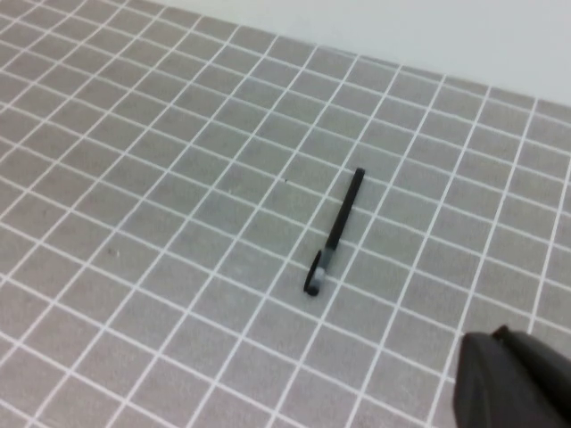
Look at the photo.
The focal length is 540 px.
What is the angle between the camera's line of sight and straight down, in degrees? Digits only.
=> 37
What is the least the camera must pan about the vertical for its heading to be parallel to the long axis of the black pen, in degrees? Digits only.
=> 20
